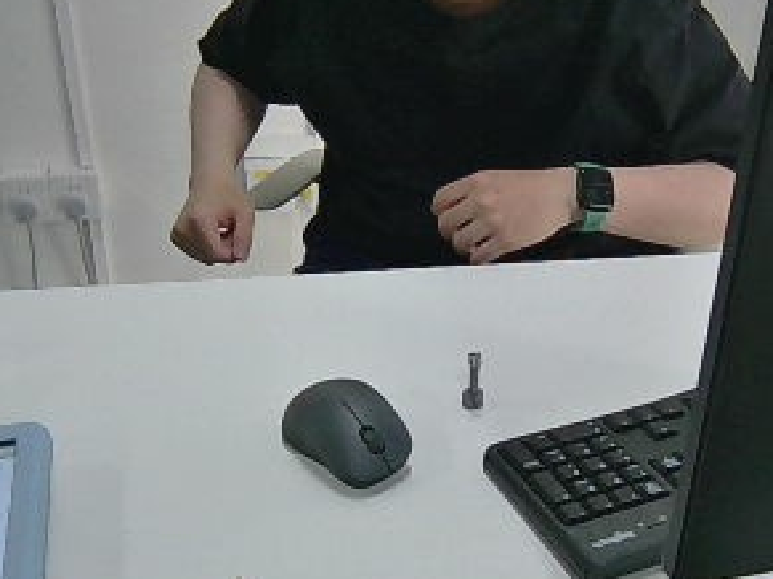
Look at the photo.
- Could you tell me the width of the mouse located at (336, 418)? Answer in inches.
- 2.4 inches.
